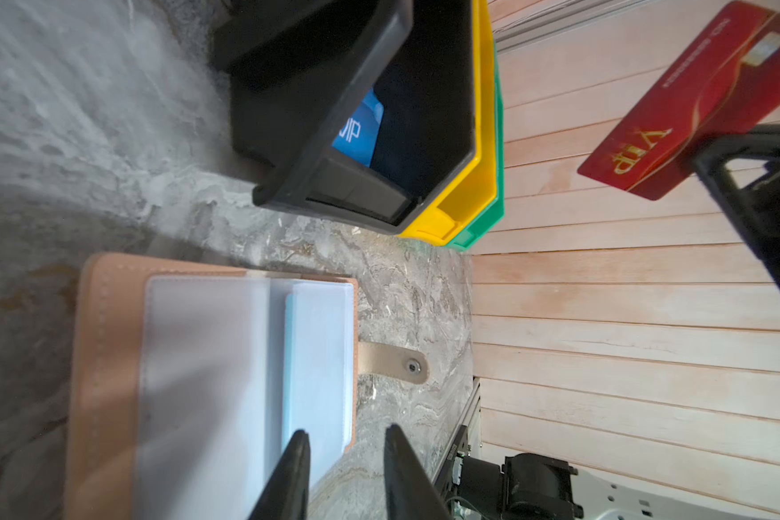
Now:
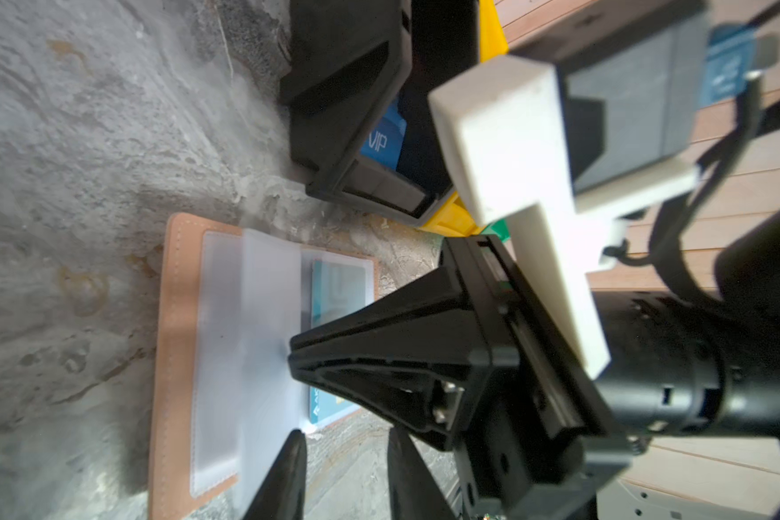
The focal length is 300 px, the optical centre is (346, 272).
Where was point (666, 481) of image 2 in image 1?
[605, 460]
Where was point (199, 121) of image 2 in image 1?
[68, 83]
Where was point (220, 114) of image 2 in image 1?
[111, 75]
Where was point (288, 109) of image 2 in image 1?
[227, 78]
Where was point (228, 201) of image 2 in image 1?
[130, 215]
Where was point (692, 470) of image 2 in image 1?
[628, 449]
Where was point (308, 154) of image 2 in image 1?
[259, 146]
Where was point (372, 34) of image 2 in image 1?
out of view
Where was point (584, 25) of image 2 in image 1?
moved
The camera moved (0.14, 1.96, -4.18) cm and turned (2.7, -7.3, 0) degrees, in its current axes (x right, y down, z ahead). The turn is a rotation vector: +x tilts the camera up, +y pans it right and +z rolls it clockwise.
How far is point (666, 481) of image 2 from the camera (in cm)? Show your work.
Same point in image 1: (605, 460)
Lens distortion: small, but non-square pixels can throw off triangulation
Depth by eye ~ 57.0 cm
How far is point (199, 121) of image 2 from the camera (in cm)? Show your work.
Same point in image 1: (68, 83)
Lens distortion: small, but non-square pixels can throw off triangulation
Depth by eye ~ 13.4 cm
